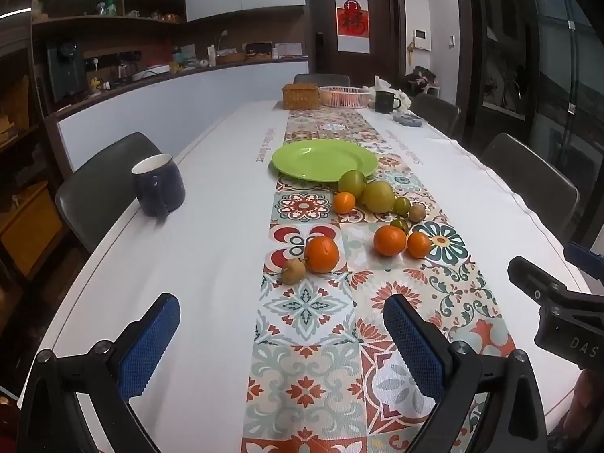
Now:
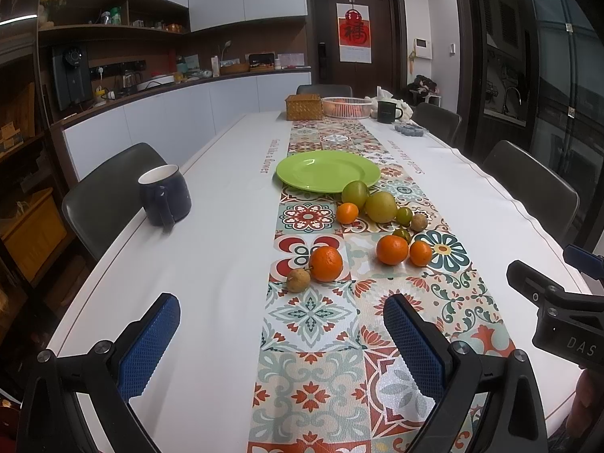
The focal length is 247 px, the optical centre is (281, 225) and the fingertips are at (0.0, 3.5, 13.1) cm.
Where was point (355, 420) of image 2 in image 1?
[351, 416]
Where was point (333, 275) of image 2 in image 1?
[329, 266]
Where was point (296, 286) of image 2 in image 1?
[291, 277]
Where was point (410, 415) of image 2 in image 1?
[406, 411]
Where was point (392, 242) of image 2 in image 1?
[390, 233]
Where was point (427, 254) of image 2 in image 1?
[425, 245]
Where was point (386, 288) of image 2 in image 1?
[384, 280]
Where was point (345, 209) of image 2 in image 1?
[342, 198]
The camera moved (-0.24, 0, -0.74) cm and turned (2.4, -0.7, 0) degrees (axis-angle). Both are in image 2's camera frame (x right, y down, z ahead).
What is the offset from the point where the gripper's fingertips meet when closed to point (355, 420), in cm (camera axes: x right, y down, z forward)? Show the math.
In image 1: (351, 416)
Lens distortion: too large to triangulate
Depth by eye ≈ 15.3 cm
Right of the camera ≈ 6.3 cm
Down from the camera ≈ 16.4 cm
From the fingertips = (right, down, depth) - fingertips = (6.3, 16.4, 15.3) - (0.0, 3.5, 13.1) = (6.3, 12.9, 2.2) cm
Would the fingertips close on that exact spot? no
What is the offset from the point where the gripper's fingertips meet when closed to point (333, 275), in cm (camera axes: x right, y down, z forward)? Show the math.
In image 1: (329, 266)
Lens distortion: small
Corrected for the turn = (329, 266) rotated by (-2.4, 0.7, 0) degrees = (333, 277)
Shift in y = 277 - 275 = 2 px, too small to triangulate
Depth by eye ≈ 27.4 cm
Right of the camera ≈ 5.9 cm
Down from the camera ≈ 5.7 cm
From the fingertips = (right, down, depth) - fingertips = (5.9, 5.7, 27.4) - (0.0, 3.5, 13.1) = (5.9, 2.2, 14.3) cm
Would the fingertips close on that exact spot? no
